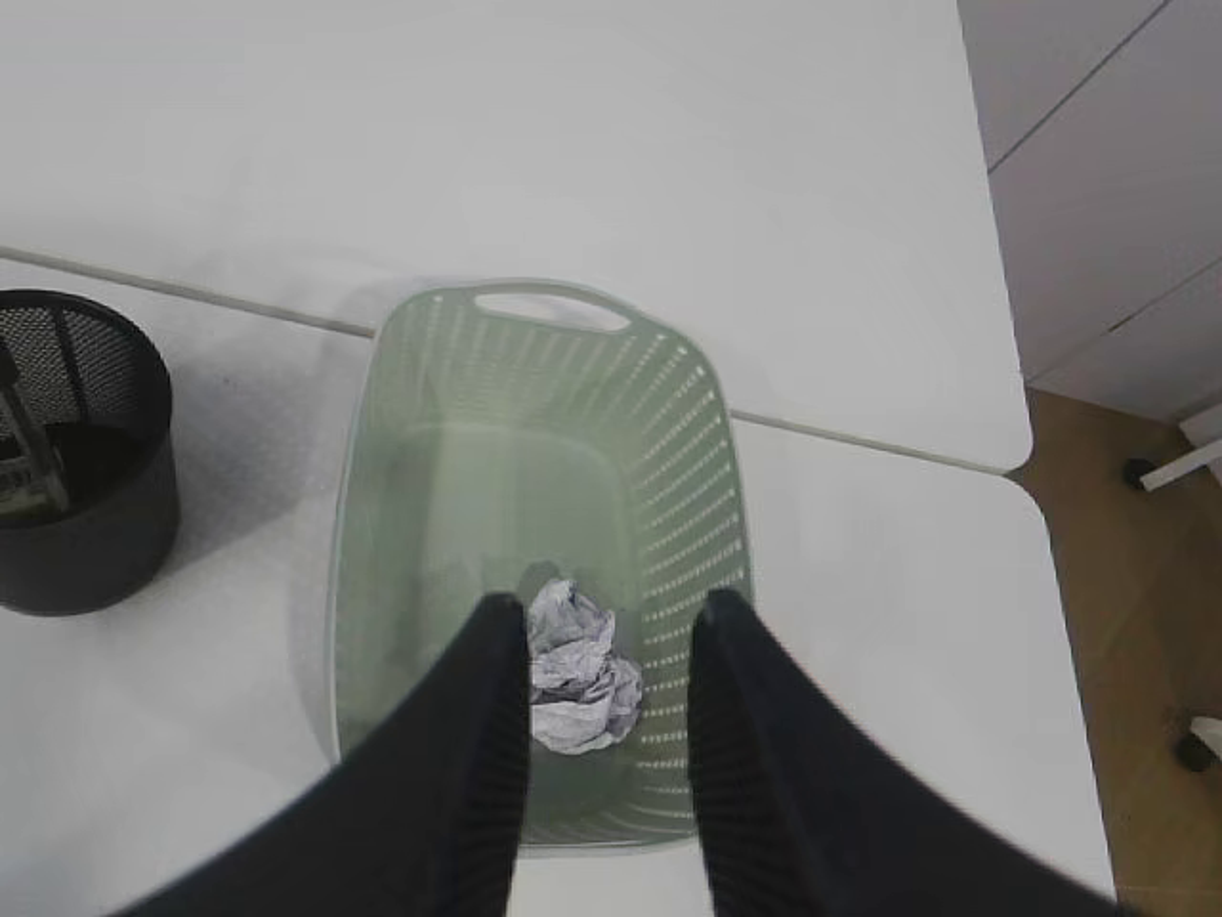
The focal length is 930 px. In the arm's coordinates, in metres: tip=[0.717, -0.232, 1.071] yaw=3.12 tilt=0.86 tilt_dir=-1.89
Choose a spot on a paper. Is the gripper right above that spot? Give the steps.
Paper: pixel (583, 671)
Going straight down, the gripper lands at: (356, 748)
Offset right in the picture ~ 0.076 m
Offset up in the picture ~ 0.025 m
Picture right, in the arm's axes = (cos(yaw), sin(yaw)) = (cos(3.12), sin(3.12)) = (-1.000, 0.022)
Picture up, in the arm's axes = (-sin(yaw), cos(yaw)) = (-0.022, -1.000)
Move = offset right * picture right + offset up * picture up = 0.076 * (-1.000, 0.022) + 0.025 * (-0.022, -1.000) = (-0.077, -0.023) m
New position = tip + move = (0.717, -0.232) + (-0.077, -0.023) = (0.640, -0.255) m
Distance to move = sqrt((-0.077)**2 + (-0.023)**2) = 0.080 m
Lined up (within 0.02 m)? 0.080 >= 0.02, so no
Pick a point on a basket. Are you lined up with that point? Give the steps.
Basket: pixel (382, 476)
Going straight down, the gripper lands at: (356, 748)
Offset right in the picture ~ 0.002 m
Offset up in the picture ~ 0.115 m
Picture right, in the arm's axes = (cos(yaw), sin(yaw)) = (cos(3.12), sin(3.12)) = (-1.000, 0.022)
Picture up, in the arm's axes = (-sin(yaw), cos(yaw)) = (-0.022, -1.000)
Move = offset right * picture right + offset up * picture up = 0.002 * (-1.000, 0.022) + 0.115 * (-0.022, -1.000) = (-0.005, -0.115) m
New position = tip + move = (0.717, -0.232) + (-0.005, -0.115) = (0.712, -0.347) m
Distance to move = sqrt((-0.005)**2 + (-0.115)**2) = 0.115 m
Lined up (within 0.02 m)? 0.115 >= 0.02, so no
